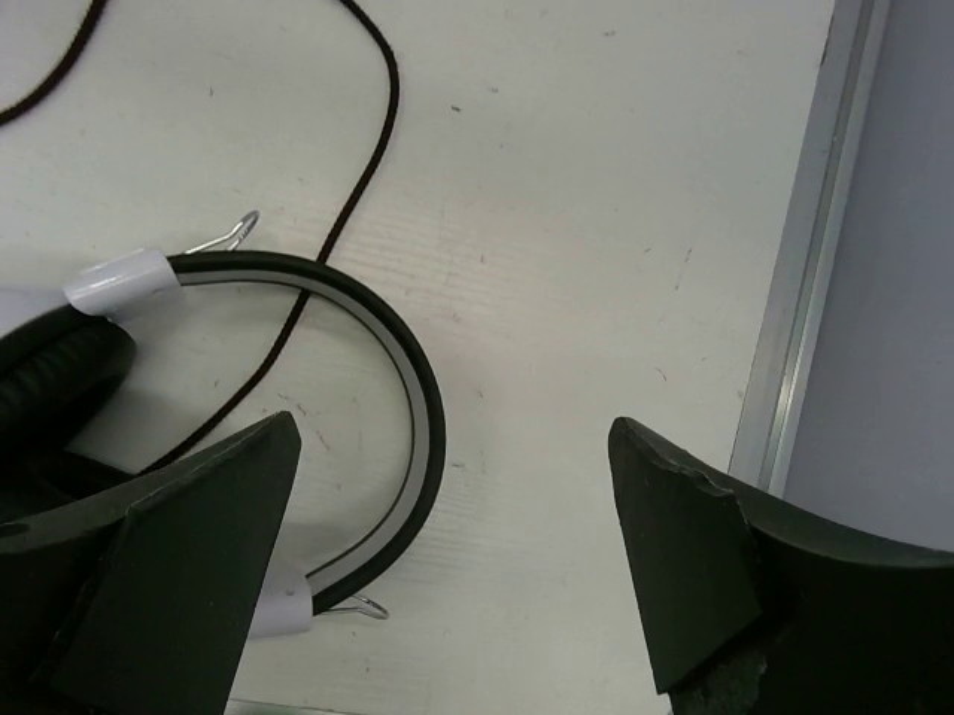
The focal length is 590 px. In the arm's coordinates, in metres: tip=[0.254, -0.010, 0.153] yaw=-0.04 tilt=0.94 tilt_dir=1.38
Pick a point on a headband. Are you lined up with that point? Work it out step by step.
Headband: at (404, 371)
Where the gripper would land if lowered vertically: (410, 410)
Offset right in the image: about -0.003 m
Offset up in the image: about 0.018 m
Image right, in the arm's axes = (cos(yaw), sin(yaw)) = (cos(-0.04), sin(-0.04)) = (0.999, -0.040)
Image up, in the arm's axes = (-sin(yaw), cos(yaw)) = (0.040, 0.999)
Move = offset right * image right + offset up * image up = -0.003 * (0.999, -0.040) + 0.018 * (0.040, 0.999) = (-0.002, 0.018) m
Target = tip + move = (0.254, -0.010) + (-0.002, 0.018) = (0.252, 0.008) m
Length of the move = sqrt((-0.002)^2 + 0.018^2) = 0.018 m
Lined up (within 0.02 m)? 0.018 < 0.02, so yes
